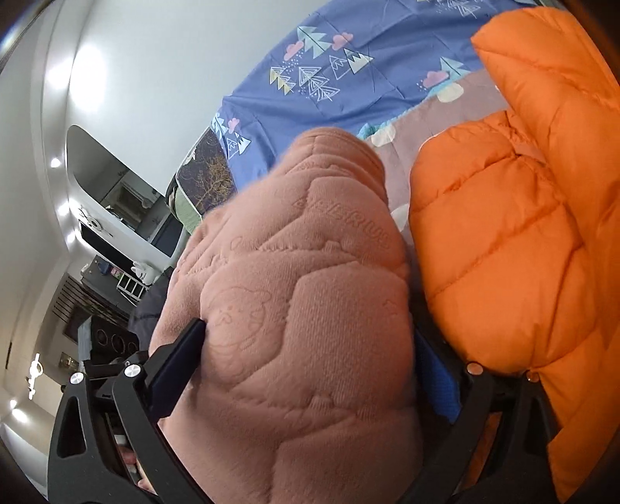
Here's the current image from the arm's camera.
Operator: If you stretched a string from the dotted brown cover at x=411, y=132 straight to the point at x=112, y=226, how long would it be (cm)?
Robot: 295 cm
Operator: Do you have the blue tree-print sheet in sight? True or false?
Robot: true
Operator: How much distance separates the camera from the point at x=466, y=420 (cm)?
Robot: 4 cm
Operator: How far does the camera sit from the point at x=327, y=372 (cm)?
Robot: 6 cm
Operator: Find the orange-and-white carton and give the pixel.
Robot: not in the image
